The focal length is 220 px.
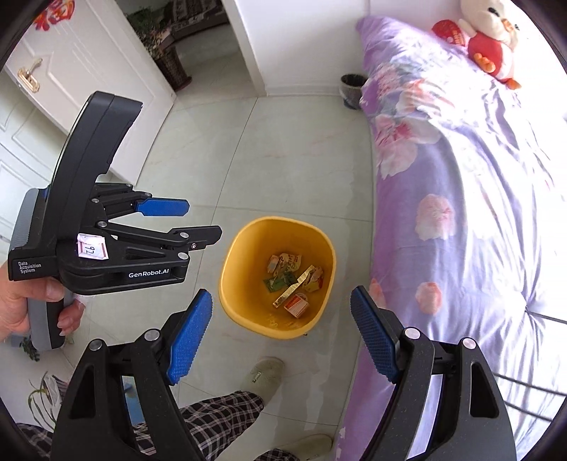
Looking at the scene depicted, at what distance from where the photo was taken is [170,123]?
127.7cm

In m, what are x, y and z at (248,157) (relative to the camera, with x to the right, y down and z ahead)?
(-0.167, -0.366, 1.001)

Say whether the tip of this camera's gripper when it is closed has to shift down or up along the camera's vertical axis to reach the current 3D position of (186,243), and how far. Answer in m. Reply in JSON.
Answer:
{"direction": "up", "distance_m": 0.029}

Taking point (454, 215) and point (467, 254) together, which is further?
point (454, 215)

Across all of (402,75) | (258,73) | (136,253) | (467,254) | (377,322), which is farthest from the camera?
(258,73)

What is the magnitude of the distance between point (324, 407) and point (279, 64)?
1.588 metres

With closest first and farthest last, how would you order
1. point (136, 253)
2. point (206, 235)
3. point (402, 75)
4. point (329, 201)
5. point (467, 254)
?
point (136, 253), point (206, 235), point (467, 254), point (402, 75), point (329, 201)

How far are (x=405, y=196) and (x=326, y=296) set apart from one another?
0.221 meters

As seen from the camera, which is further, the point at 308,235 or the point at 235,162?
the point at 235,162

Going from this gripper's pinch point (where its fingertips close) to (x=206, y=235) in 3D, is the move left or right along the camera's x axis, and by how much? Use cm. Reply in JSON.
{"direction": "left", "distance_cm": 6.4}

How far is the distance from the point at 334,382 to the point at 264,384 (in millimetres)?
242

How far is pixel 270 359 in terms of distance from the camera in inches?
26.47

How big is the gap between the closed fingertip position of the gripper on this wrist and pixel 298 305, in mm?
451

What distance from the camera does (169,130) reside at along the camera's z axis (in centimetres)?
124.6

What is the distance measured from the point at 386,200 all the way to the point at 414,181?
0.065 m

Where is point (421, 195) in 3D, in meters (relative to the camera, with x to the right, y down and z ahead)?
(0.224, -0.061, 0.299)

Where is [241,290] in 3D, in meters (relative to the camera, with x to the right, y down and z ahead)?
(-0.098, 0.134, 0.495)

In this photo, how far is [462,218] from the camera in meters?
0.248

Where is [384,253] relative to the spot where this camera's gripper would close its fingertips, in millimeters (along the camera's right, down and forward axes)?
(169, -3, 208)

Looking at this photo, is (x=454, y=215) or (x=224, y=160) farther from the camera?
(x=224, y=160)

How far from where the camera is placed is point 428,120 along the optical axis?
317 millimetres

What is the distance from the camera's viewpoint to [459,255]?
0.238 meters

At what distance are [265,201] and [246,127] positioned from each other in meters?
0.501

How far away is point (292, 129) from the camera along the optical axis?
1.017m

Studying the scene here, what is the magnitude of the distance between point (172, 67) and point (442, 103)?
1.941 meters

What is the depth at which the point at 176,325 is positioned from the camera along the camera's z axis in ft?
0.268

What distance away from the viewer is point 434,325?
8.92 inches
